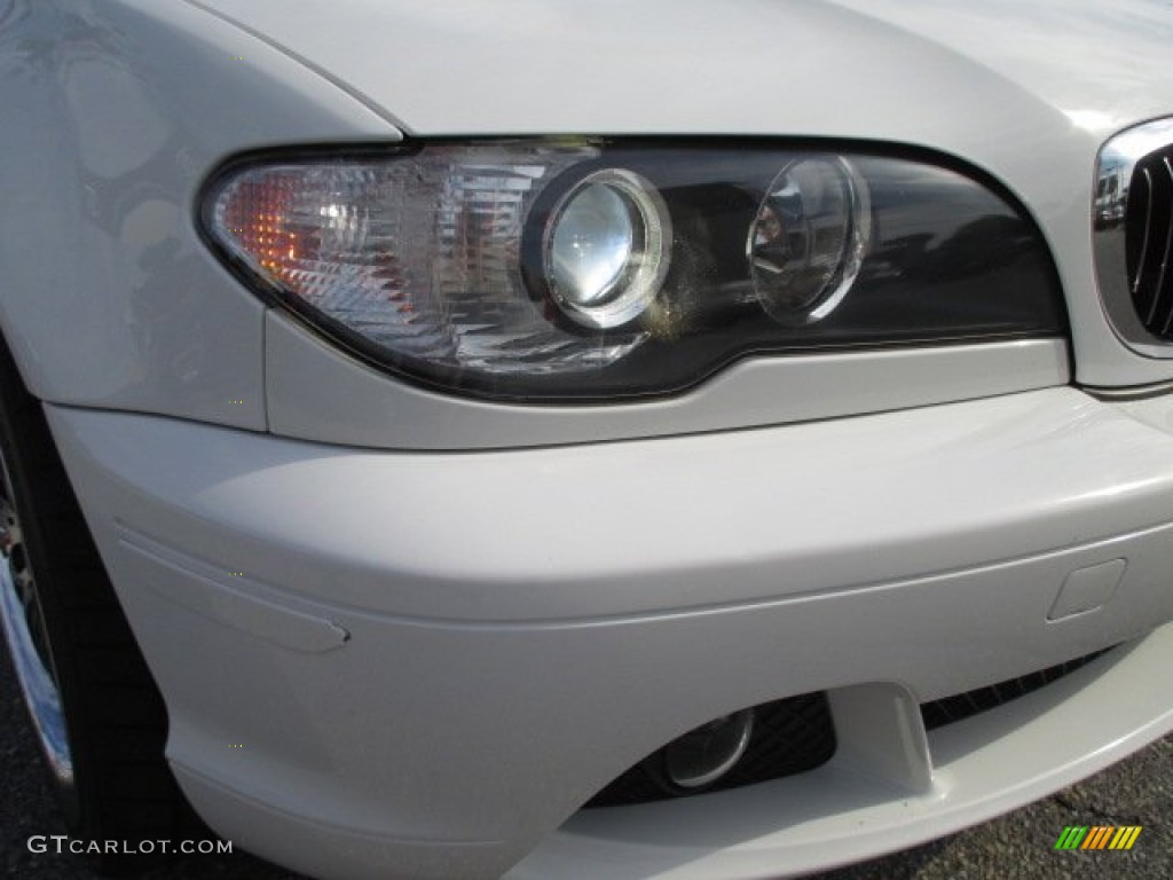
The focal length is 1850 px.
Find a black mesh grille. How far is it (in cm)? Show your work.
Pixel: (761, 762)
Edge pixels: (587, 803), (831, 724)
Span in pixels = √((831 - 587)² + (803 - 724)²) = 256 px
Actual span ≈ 16.2 cm
Depth = focal length · actual span / span in pixels = 1850 · 16.2 / 256 = 117.1 cm
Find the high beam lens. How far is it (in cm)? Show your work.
Pixel: (809, 240)
Edge pixels: (786, 323), (831, 157)
Span in pixels = √((831 - 786)² + (323 - 157)²) = 172 px
Actual span ≈ 10.1 cm
Depth = focal length · actual span / span in pixels = 1850 · 10.1 / 172 = 108.6 cm
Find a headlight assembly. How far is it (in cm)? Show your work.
Pixel: (624, 257)
Edge pixels: (220, 251), (1053, 269)
Span in pixels = √((1053 - 220)² + (269 - 251)²) = 833 px
Actual span ≈ 47.6 cm
Depth = focal length · actual span / span in pixels = 1850 · 47.6 / 833 = 105.7 cm
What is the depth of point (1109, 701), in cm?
126.1
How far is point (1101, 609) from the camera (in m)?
1.132
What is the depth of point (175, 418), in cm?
105.8
